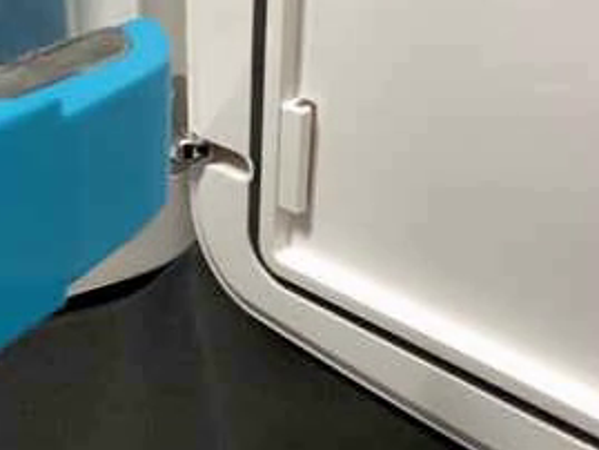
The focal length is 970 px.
Depth-wise, of the point at [190, 181] and the point at [479, 375], the nearer is the point at [479, 375].
Looking through the camera, the point at [232, 63] is about 27.3 cm away.
The vector from the point at [232, 63] to the point at [190, 181] has a length of 5.1 cm.
The point at [584, 85] and the point at [306, 281] differ in depth, and the closer of them is the point at [584, 85].
In camera coordinates, the point at [190, 206] has a depth of 32.1 cm.
Along the camera's viewing axis, the point at [107, 379] is 29.3 cm out.
